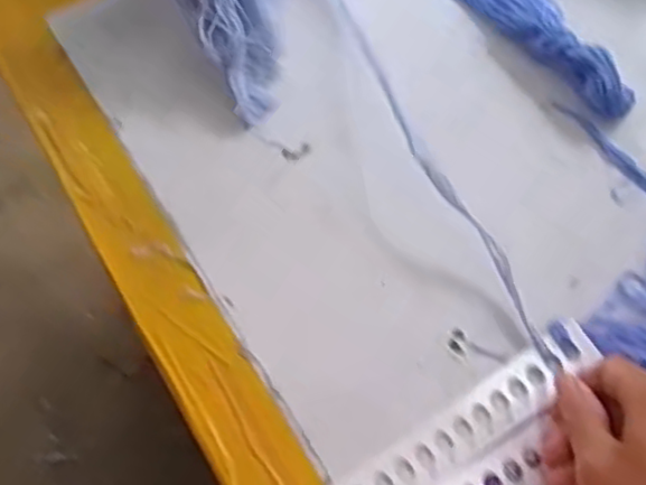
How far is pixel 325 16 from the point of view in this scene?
0.57 meters

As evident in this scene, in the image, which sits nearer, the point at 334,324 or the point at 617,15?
the point at 334,324

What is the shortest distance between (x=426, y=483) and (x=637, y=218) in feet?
0.72

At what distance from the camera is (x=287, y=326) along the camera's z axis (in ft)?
1.51

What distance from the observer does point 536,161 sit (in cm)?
50.0

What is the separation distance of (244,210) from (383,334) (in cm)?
12.8

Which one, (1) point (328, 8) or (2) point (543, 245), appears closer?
(2) point (543, 245)

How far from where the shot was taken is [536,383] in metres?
0.43

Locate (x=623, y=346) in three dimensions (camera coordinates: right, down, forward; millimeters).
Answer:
(180, 62, 437)

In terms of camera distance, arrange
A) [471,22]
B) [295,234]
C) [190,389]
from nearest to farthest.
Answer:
1. [190,389]
2. [295,234]
3. [471,22]

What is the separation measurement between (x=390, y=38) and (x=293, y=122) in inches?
4.23

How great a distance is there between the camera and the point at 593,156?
498 mm

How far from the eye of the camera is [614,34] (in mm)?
567

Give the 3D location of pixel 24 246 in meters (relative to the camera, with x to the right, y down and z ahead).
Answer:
(-0.511, 0.005, 1.270)

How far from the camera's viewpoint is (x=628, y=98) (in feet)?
1.63

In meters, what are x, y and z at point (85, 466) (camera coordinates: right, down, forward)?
(-0.335, 0.313, 1.083)

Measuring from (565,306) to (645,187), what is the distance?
0.359 ft

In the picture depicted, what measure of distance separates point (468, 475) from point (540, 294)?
0.390 ft

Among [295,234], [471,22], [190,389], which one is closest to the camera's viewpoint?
[190,389]

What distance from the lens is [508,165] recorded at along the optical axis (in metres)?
0.50

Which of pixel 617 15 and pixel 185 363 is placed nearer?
pixel 185 363

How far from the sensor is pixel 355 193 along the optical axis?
1.629 feet
